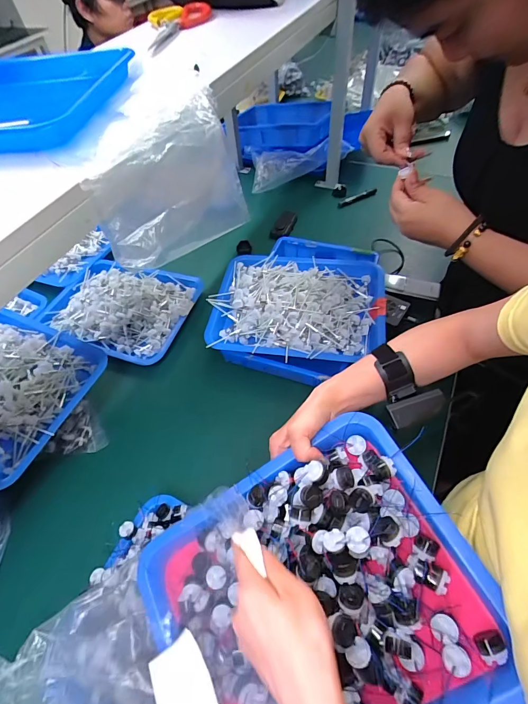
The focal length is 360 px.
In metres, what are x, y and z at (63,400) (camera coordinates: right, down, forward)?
(-0.328, 0.080, 0.583)

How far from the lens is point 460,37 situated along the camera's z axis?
36.2 cm

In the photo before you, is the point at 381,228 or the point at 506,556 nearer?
the point at 506,556

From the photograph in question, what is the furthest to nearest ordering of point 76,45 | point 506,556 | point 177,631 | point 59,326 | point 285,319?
point 76,45 > point 59,326 > point 285,319 > point 177,631 > point 506,556

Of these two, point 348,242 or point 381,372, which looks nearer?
point 381,372

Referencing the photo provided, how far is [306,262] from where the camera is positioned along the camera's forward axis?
0.767 meters

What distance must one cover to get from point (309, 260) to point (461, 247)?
360 millimetres

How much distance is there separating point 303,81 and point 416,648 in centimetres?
232.7

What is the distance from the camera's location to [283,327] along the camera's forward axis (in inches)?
24.95

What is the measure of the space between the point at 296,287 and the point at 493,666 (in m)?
0.549

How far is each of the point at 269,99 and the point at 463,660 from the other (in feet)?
6.502

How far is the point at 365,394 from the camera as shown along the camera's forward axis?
0.419 metres

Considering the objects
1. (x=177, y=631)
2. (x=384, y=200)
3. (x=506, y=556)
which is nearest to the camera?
(x=506, y=556)

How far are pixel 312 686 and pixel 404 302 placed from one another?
65.5 centimetres

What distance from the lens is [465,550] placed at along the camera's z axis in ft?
1.025

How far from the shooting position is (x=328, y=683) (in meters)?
0.231

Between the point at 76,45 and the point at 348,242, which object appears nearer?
the point at 348,242

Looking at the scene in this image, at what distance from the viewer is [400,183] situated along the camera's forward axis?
0.485m

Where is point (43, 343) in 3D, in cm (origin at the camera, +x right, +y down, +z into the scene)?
(-39.2, -1.6, 63.2)

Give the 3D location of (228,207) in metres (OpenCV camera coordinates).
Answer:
(-0.049, -0.198, 0.489)

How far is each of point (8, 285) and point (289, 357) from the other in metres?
0.408

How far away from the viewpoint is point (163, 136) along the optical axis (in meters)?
0.388

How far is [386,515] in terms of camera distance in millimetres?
340
